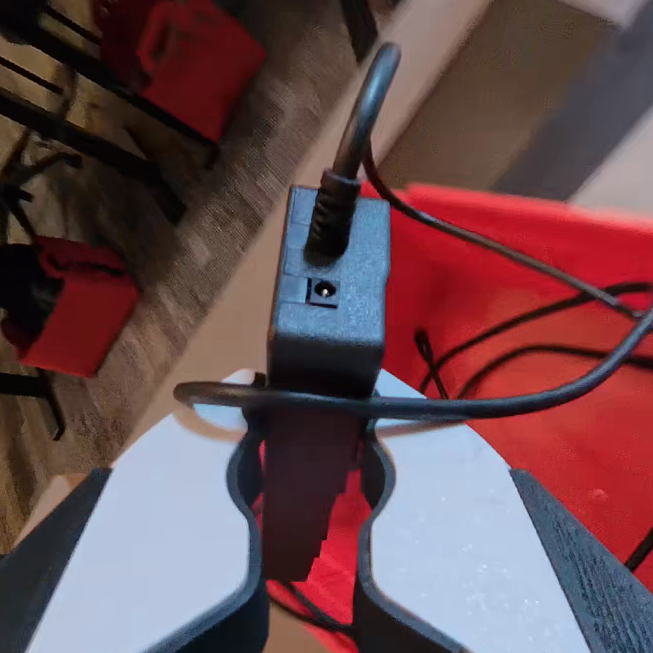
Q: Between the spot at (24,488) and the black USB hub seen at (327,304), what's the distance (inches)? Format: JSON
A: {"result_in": 101.8}
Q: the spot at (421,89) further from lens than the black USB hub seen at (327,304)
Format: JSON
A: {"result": true}
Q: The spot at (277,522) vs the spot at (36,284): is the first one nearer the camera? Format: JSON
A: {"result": true}
